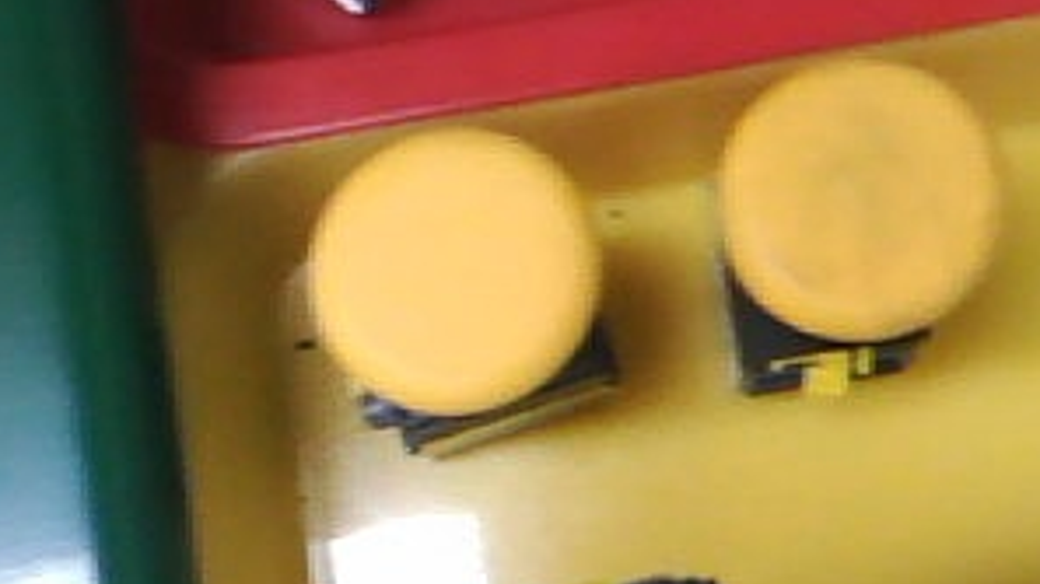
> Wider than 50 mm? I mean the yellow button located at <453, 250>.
no
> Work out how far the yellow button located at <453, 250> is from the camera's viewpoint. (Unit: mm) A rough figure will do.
about 225 mm
